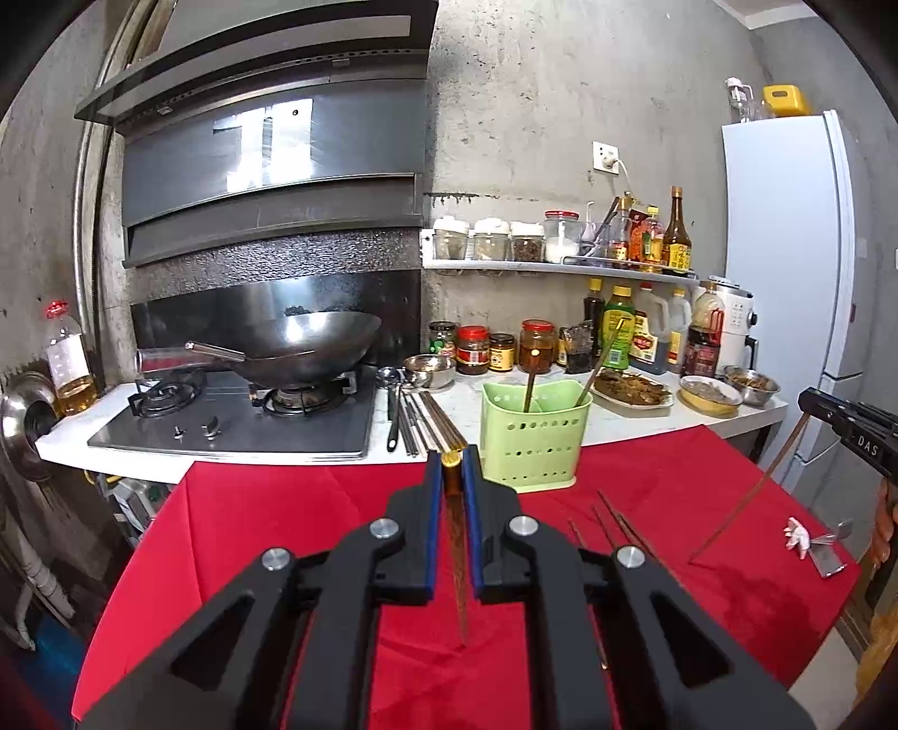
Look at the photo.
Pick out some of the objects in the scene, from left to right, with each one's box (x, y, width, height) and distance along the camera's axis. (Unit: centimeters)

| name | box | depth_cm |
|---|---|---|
| black gas stove | [88, 366, 288, 95] | 62.6 |
| black wok | [185, 311, 196, 78] | 77.1 |
| metal bowl | [403, 354, 53, 36] | 77.4 |
| glass jar | [428, 321, 29, 38] | 85.3 |
| glass jar | [434, 216, 35, 44] | 72.3 |
| glass jar | [456, 325, 34, 50] | 86.4 |
| glass jar | [473, 218, 37, 43] | 73.2 |
| green plastic basket | [479, 380, 113, 113] | 43.3 |
| glass jar | [489, 333, 27, 39] | 88.8 |
| glass jar | [510, 221, 35, 42] | 75.0 |
| glass jar | [518, 319, 39, 55] | 85.6 |
| glass jar | [543, 210, 42, 53] | 74.9 |
| plate of food | [592, 369, 82, 41] | 70.3 |
| green bottle | [602, 286, 33, 85] | 88.1 |
| brown glass bottle | [662, 186, 30, 84] | 76.5 |

